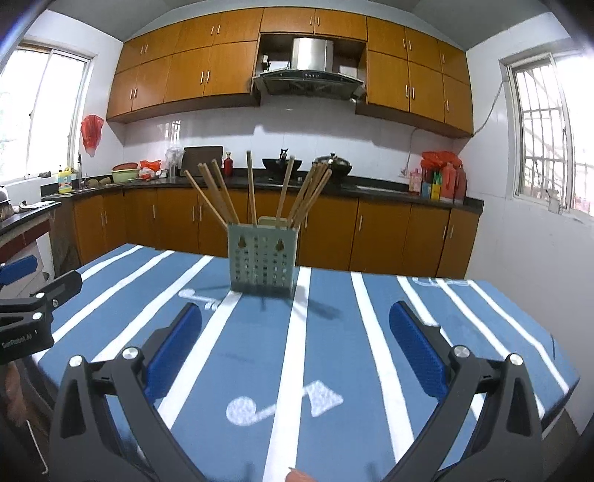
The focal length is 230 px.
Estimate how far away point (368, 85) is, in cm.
143.9
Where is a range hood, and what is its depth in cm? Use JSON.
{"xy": [310, 76], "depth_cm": 136.7}
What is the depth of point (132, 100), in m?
1.440
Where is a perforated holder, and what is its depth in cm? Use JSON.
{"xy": [263, 251], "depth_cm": 41.7}
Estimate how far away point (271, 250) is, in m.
0.415
